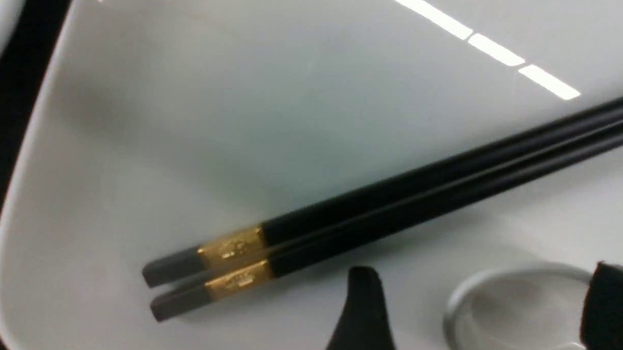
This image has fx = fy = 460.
Compute the depth of point (58, 59) in camera coordinates. Give it in cm. Round it.
Answer: Approximately 14 cm.
Please compute the straight-line distance between the spoon seen at (516, 310) and point (298, 223). Give it in cm. Round it.
Answer: Approximately 8 cm.
how far away is the spoon seen at (516, 310) from the camera in this shot
Give it in cm. Round it.
Answer: Approximately 15 cm.
how far away is point (296, 223) from the camera in this shot
Give it in cm. Round it.
Answer: Approximately 14 cm.
How far apart are point (164, 176) and point (451, 108) in real space, point to point in cm? Round it.
Answer: Approximately 9 cm.
Find the distance between point (451, 108) and the camera. Give it in cm. Round it.
Answer: Approximately 14 cm.
Point (164, 176) — depth in cm? Round it.
Answer: Approximately 14 cm.
